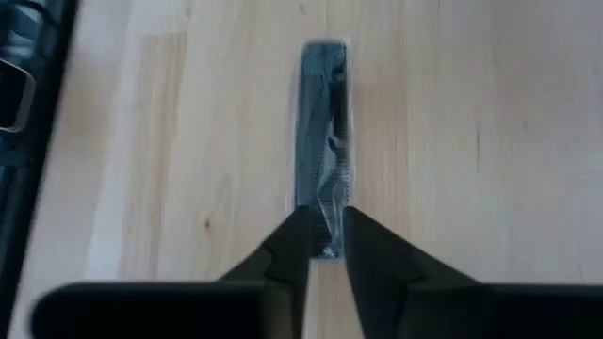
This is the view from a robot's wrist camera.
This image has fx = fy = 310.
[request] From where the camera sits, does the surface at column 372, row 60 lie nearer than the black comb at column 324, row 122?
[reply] No
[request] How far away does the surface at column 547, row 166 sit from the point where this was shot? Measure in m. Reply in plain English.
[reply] The depth of the surface at column 547, row 166 is 0.152 m.
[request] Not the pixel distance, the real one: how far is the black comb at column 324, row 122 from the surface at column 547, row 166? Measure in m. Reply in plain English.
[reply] The straight-line distance between the black comb at column 324, row 122 and the surface at column 547, row 166 is 0.114 m.
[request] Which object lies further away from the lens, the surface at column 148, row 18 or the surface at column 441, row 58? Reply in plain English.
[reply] When the surface at column 148, row 18 and the surface at column 441, row 58 are compared by camera distance, the farther is the surface at column 148, row 18.
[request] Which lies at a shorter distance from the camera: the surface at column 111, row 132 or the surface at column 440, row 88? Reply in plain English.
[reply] Comparing the surface at column 111, row 132 with the surface at column 440, row 88, the nearer to the camera is the surface at column 440, row 88.
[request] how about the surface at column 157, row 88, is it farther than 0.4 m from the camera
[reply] No
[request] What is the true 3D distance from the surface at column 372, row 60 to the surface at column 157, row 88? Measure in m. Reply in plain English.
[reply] The distance separating the surface at column 372, row 60 and the surface at column 157, row 88 is roughly 0.139 m.
